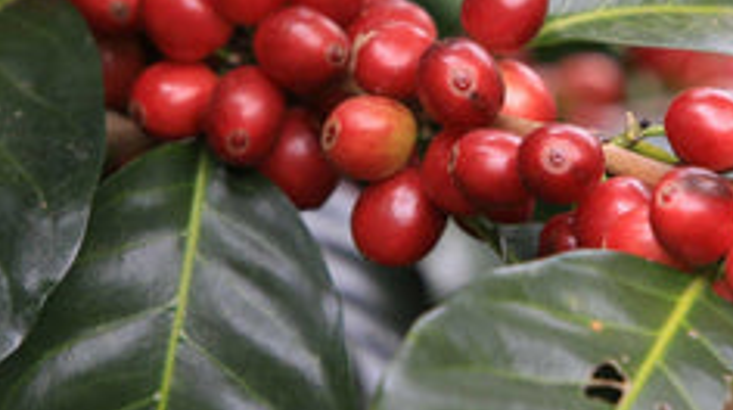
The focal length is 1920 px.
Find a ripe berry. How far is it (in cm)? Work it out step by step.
Location: (697, 215)
Edges: (678, 169), (712, 262)
Apparent size = sqrt((712 - 678)**2 + (262 - 169)**2) = 99 px
Physical size ~ 1.4 cm
Distance = focal length * physical size / apparent size = 1920 * 1.4 / 99 = 27.2 cm
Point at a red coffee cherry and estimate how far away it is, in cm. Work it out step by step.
Location: (396, 222)
Edges: (383, 262), (411, 169)
Apparent size = sqrt((411 - 383)**2 + (262 - 169)**2) = 97 px
Physical size ~ 1.6 cm
Distance = focal length * physical size / apparent size = 1920 * 1.6 / 97 = 31.7 cm
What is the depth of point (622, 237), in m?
0.286
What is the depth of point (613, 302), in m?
0.275
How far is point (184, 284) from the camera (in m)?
0.311
